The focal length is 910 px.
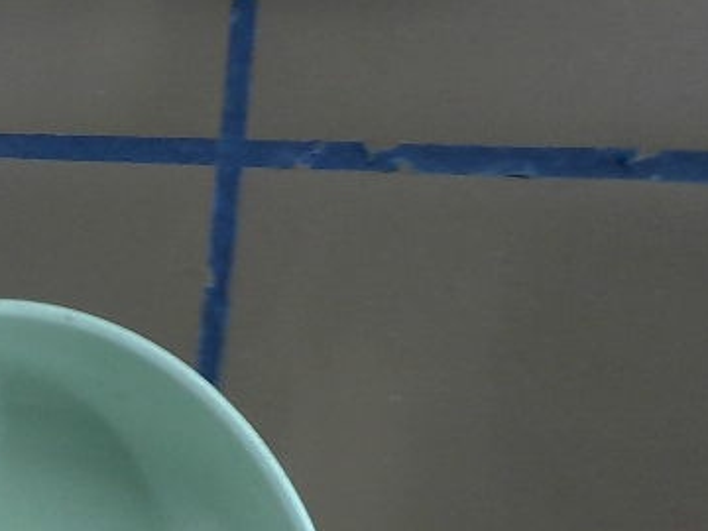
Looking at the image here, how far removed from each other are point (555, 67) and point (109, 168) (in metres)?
0.159

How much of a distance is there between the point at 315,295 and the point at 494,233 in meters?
0.061

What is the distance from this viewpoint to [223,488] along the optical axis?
18.7 cm

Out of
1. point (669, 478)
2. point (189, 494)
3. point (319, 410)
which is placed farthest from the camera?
point (319, 410)

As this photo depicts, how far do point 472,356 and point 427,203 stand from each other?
51 mm

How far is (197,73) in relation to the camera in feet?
1.054

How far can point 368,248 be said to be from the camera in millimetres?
300

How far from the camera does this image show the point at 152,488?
0.197 meters

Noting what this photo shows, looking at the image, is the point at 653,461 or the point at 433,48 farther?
the point at 433,48

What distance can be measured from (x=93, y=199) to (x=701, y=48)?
209mm

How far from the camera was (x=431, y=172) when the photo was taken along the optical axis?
0.980ft

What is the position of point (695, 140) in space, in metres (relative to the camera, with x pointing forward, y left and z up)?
(0.283, -0.102, 0.038)

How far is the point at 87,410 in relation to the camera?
0.188m

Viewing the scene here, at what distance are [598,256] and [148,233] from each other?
15.0 centimetres

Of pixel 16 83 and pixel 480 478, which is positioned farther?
pixel 16 83

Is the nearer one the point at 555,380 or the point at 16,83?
the point at 555,380

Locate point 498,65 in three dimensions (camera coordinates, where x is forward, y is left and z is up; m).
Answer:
(0.298, -0.047, 0.065)

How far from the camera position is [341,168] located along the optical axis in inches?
12.02

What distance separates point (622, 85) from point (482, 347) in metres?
0.092

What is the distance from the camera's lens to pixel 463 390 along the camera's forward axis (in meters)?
0.288

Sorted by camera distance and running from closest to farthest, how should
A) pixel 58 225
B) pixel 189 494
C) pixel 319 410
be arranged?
pixel 189 494
pixel 319 410
pixel 58 225

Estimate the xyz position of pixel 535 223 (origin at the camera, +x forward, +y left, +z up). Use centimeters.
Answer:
(29.0, -5.6, 1.3)

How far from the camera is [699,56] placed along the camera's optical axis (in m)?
0.286
